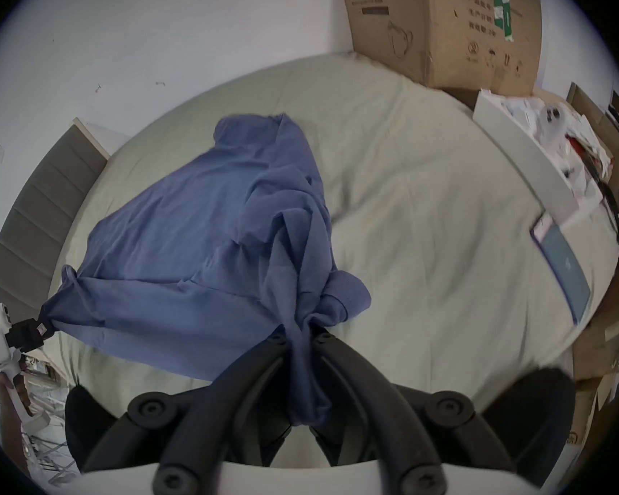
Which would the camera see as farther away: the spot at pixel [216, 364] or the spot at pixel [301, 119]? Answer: spot at pixel [301, 119]
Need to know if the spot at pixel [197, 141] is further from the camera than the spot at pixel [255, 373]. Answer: Yes
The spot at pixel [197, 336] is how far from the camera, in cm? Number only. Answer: 16.8
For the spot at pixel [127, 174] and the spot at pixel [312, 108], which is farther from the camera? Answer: spot at pixel [127, 174]
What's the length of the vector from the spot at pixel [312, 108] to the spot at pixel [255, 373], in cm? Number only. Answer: 43.8
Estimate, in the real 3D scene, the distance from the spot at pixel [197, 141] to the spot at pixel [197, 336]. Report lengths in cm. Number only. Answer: 43.6
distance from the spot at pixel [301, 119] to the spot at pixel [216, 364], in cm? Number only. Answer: 40.0
